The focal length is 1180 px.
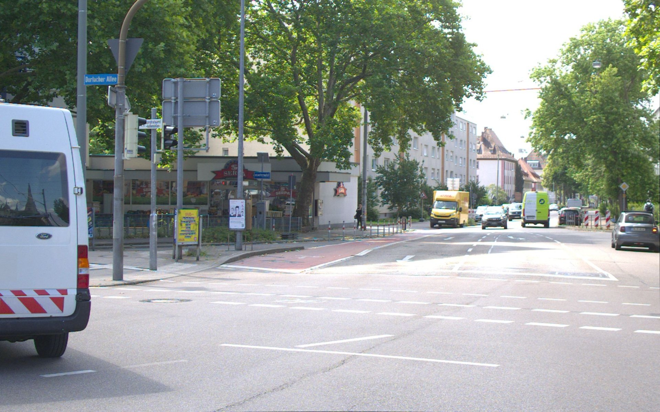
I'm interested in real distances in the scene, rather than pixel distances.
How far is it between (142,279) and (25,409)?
13.8m

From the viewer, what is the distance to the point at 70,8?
35245 mm

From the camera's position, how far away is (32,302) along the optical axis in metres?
9.63

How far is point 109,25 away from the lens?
3743 centimetres

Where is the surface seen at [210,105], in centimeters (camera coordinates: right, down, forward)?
(-288, -234, 2886)

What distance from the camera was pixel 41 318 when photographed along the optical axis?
9.67m

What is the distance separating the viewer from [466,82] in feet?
197

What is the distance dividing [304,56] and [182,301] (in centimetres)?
4743

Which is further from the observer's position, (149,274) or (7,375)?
(149,274)

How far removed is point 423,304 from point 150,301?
4.00 m

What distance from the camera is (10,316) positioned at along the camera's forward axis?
9328mm

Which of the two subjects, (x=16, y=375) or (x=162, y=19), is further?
(x=162, y=19)

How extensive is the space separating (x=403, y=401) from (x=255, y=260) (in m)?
21.3

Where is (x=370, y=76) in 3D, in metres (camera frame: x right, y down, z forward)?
(2.39, -7.03, 66.58)

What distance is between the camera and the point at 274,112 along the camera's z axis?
60.8 metres

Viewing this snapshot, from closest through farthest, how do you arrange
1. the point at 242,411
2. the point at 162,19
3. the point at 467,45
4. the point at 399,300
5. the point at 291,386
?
the point at 242,411
the point at 291,386
the point at 399,300
the point at 162,19
the point at 467,45

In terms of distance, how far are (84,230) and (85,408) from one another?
175 centimetres

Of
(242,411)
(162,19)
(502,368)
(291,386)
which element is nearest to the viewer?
(242,411)

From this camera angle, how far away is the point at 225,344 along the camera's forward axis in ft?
39.9

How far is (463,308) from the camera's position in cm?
1669

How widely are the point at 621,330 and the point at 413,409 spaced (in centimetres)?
622

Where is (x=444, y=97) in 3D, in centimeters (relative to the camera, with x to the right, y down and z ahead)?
(587, -520, 5920)

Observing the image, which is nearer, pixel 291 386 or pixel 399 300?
pixel 291 386
